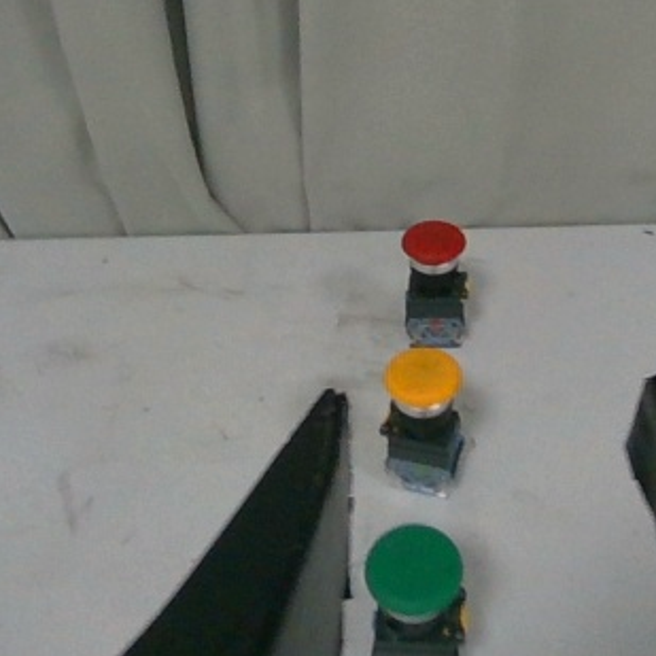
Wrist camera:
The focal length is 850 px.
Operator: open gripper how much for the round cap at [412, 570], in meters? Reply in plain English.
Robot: Approximately 0.036 m.
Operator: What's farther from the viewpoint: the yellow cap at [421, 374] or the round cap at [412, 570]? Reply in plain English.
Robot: I think the yellow cap.
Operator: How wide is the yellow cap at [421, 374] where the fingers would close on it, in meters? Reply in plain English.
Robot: About 0.036 m, judging by the image.
